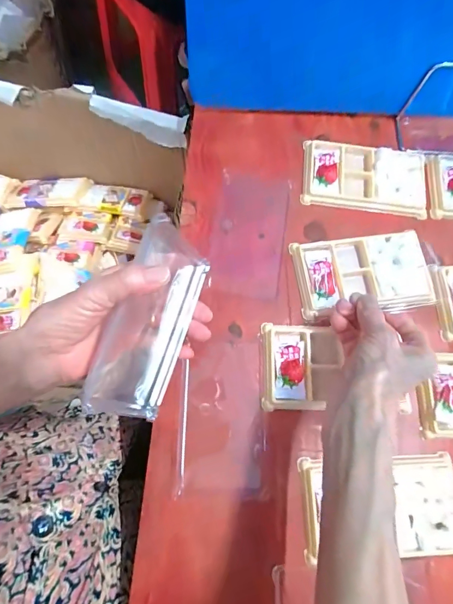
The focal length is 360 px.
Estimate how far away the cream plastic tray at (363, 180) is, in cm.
39.4
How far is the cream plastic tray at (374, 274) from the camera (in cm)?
36.6
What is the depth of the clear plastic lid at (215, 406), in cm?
32.7
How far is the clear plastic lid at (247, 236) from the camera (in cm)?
38.1
